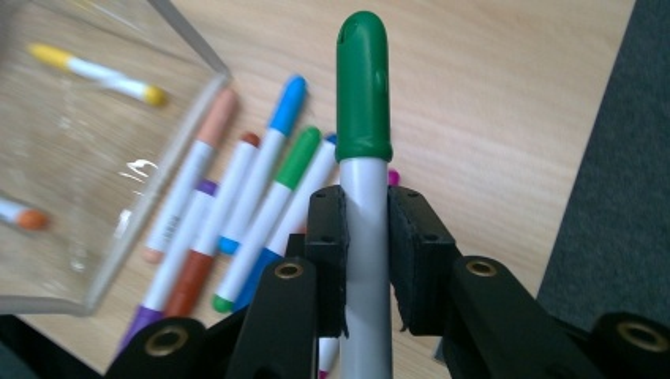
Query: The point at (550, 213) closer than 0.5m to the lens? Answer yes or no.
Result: yes
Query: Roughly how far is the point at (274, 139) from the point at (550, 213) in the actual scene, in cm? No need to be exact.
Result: 19cm
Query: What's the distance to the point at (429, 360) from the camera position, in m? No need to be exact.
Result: 0.20m
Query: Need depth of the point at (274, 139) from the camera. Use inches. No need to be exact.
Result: 9in
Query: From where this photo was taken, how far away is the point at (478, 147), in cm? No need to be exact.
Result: 23cm
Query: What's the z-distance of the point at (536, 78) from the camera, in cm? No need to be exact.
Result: 24cm
